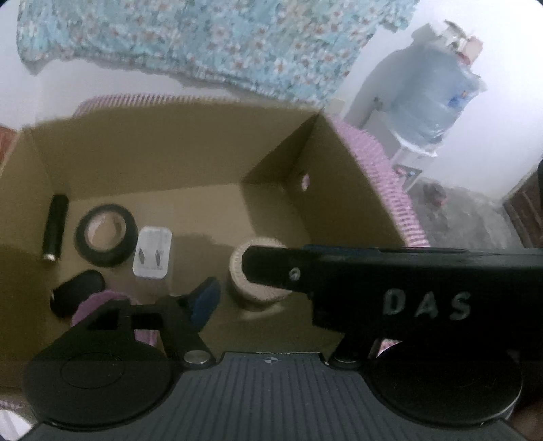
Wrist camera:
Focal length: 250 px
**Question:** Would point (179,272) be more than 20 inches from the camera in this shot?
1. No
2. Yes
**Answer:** 1

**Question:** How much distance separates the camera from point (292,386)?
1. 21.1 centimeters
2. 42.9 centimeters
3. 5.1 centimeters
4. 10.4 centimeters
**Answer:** 3

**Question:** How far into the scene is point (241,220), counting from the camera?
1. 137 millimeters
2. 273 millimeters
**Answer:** 2

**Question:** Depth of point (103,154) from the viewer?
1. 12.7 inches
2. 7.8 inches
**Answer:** 2

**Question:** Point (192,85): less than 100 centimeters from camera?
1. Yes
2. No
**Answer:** 1

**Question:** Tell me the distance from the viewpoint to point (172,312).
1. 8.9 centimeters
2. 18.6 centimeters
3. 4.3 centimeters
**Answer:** 1

